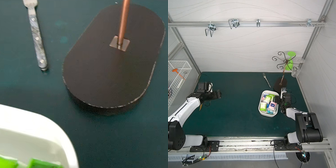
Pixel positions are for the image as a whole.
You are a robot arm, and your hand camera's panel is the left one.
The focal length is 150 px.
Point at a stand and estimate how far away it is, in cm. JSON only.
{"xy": [111, 64], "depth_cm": 22.2}
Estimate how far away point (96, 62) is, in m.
0.22
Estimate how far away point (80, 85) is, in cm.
20.0
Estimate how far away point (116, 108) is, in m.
0.19
